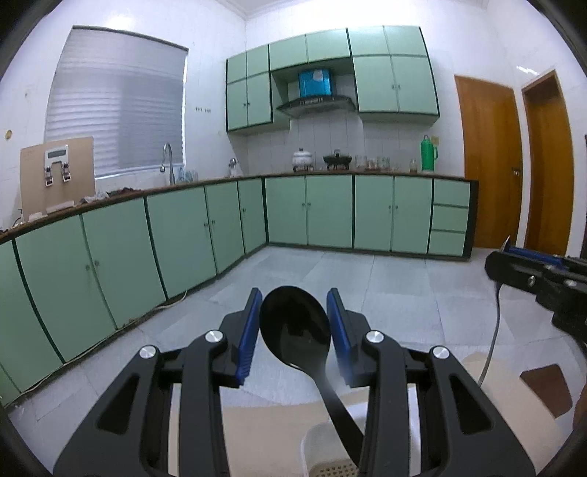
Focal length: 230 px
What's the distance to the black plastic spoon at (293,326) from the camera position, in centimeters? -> It's about 11.6 centimeters away.
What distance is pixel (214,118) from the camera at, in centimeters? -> Somewhere near 219.3 centimeters.
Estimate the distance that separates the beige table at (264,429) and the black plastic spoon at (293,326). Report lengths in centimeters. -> ~19.4 centimeters
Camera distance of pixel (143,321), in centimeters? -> 112.3 centimeters or so.
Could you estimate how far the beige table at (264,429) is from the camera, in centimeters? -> I'd estimate 19.3 centimeters.
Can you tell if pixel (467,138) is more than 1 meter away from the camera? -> yes
